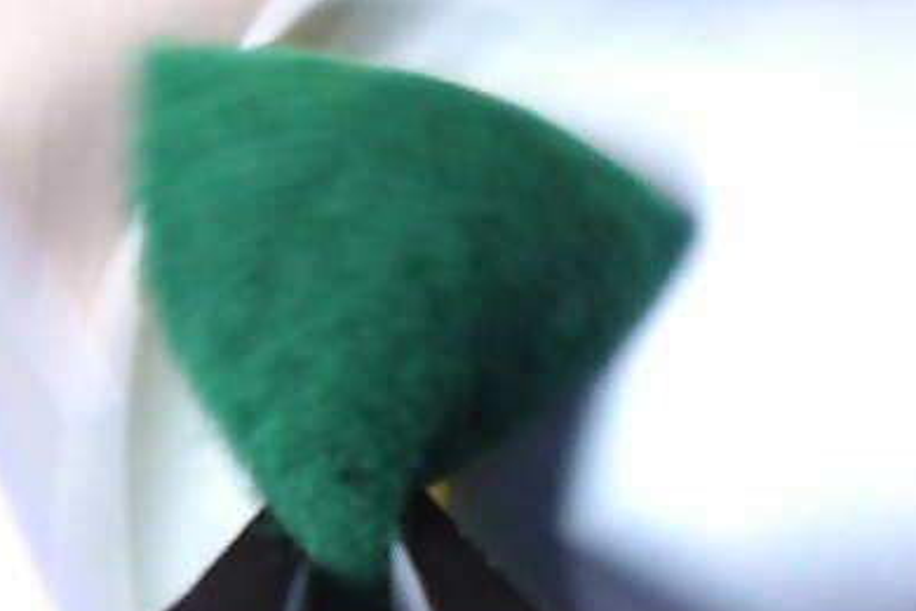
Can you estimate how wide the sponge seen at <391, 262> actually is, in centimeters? Somewhere near 7.4 cm.
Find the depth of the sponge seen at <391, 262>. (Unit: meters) That's 0.130 m.
